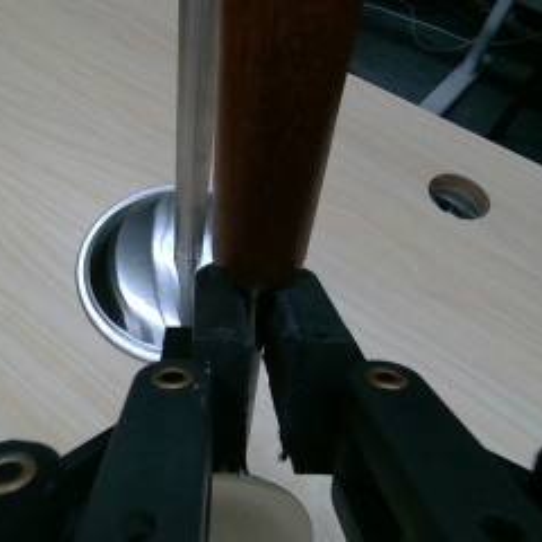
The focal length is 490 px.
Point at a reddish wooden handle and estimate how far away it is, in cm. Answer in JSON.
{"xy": [285, 37], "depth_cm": 6.6}
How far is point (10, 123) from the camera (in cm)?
40.6
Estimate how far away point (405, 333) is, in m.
0.320
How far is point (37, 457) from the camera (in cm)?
6.1
